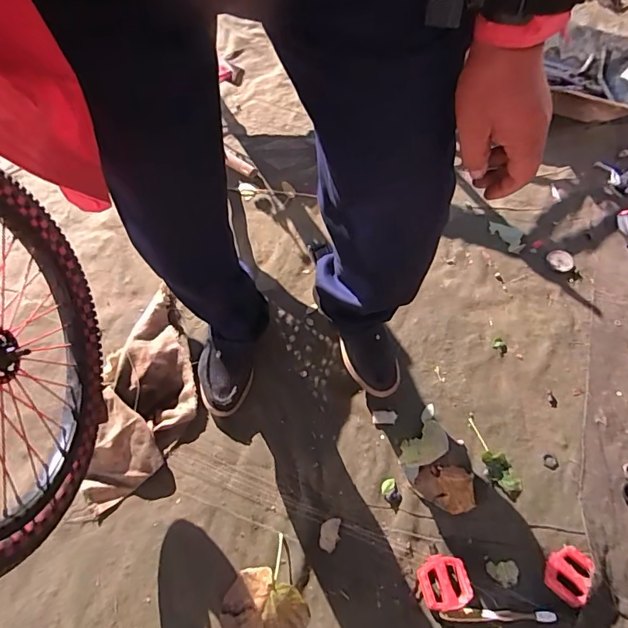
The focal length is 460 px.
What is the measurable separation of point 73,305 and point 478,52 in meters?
0.682

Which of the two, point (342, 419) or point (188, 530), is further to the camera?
point (342, 419)

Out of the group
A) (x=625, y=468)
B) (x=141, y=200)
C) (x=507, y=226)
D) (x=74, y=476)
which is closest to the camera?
(x=141, y=200)

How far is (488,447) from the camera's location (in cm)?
85.3

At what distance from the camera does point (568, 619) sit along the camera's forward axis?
706mm

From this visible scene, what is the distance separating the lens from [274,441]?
0.871 m

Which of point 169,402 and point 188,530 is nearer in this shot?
point 188,530

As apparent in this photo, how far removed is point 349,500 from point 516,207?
0.822m

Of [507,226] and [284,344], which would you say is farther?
[507,226]

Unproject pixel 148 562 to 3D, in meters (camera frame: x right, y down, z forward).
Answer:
(-0.280, 0.420, 0.775)

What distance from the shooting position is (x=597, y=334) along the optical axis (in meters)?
0.969

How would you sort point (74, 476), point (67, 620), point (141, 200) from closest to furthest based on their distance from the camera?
point (141, 200), point (74, 476), point (67, 620)

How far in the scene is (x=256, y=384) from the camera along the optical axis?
917 millimetres

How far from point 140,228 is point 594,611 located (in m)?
0.876

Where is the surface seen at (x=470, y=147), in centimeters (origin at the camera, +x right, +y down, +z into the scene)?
(14.2, -15.1, 41.5)

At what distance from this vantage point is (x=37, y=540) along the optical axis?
0.571 m

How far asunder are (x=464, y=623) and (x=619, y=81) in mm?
1425

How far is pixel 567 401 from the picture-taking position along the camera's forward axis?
35.37 inches

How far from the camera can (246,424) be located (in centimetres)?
88.7

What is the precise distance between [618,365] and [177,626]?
3.101 feet

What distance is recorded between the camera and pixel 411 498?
0.818 meters

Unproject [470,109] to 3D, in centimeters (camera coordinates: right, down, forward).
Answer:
(13.3, -17.4, 38.9)

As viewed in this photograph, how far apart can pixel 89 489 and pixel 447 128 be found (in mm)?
810
